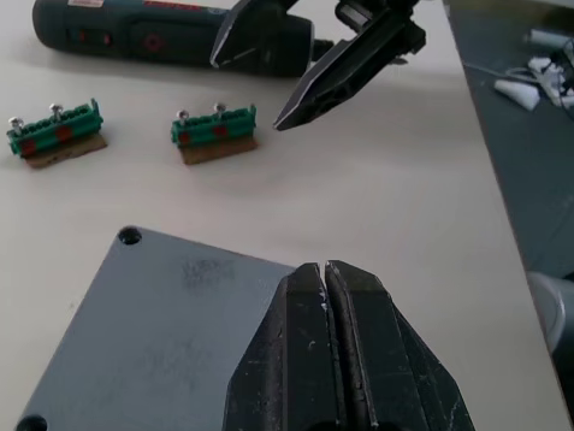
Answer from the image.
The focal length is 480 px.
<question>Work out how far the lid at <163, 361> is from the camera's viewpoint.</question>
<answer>About 13.4 cm.</answer>
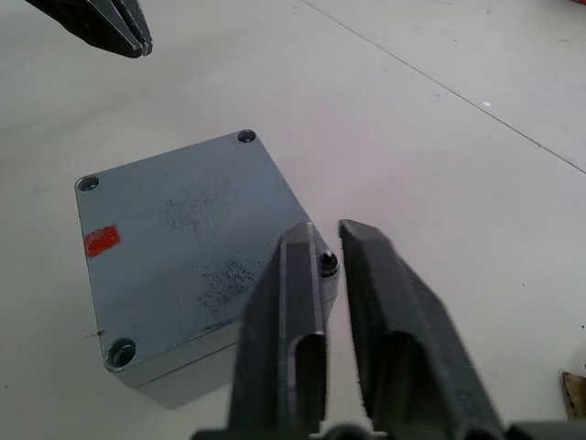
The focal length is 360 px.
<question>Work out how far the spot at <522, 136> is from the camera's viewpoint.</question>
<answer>About 24.0 cm.</answer>
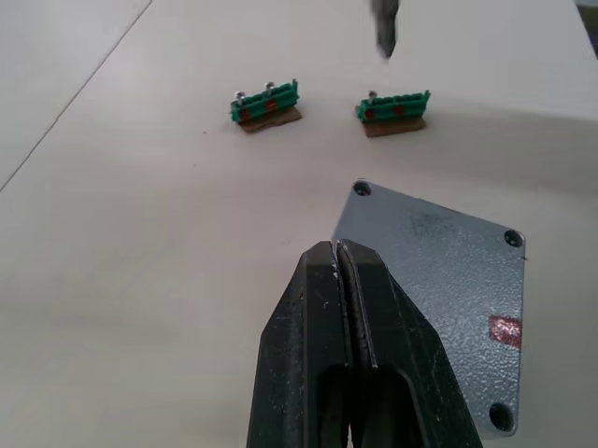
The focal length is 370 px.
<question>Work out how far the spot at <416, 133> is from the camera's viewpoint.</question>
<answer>About 25.4 cm.</answer>
